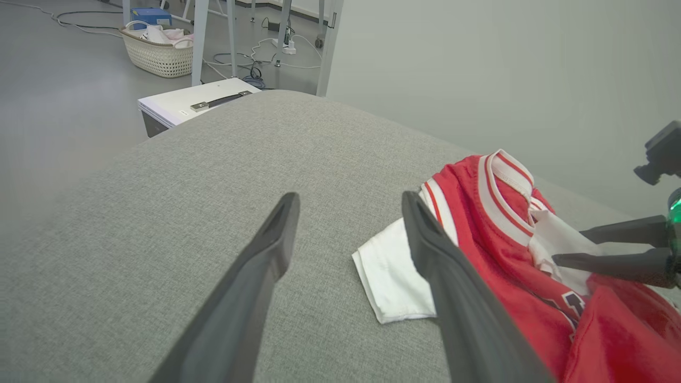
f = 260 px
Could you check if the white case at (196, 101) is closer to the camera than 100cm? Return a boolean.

True

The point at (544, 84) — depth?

51.6cm.

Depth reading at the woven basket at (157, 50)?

106.1cm.

